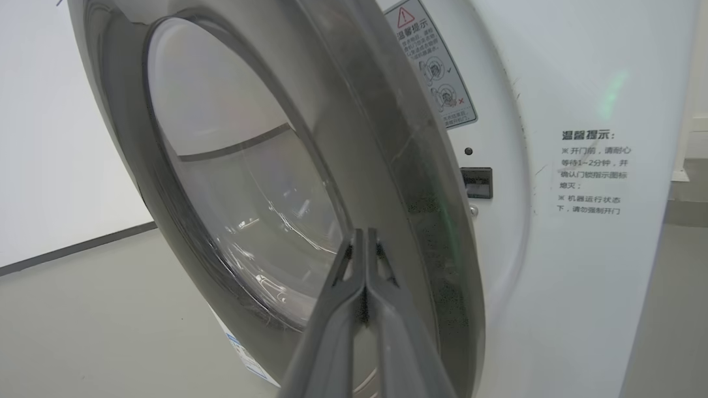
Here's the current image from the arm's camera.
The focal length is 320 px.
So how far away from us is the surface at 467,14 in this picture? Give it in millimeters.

About 164 mm.

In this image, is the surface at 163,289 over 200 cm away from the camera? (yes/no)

No

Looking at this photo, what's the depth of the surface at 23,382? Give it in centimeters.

About 80.2 cm from the camera.

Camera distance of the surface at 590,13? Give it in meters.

About 0.131 m from the camera.

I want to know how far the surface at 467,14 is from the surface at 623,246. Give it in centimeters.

Estimated: 14.9 cm.

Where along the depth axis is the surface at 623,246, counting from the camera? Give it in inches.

I'd estimate 6.6 in.

